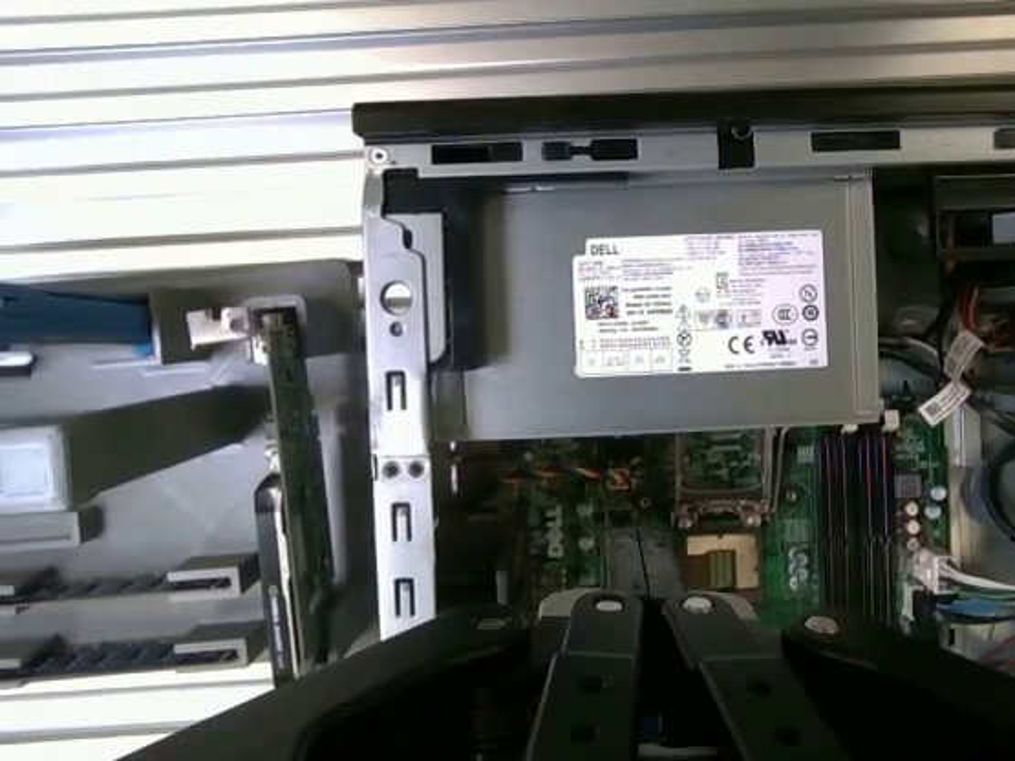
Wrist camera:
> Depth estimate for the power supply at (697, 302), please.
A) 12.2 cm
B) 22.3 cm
B
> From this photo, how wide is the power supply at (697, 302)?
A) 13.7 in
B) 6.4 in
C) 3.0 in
C
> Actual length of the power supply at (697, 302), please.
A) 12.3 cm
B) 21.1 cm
A
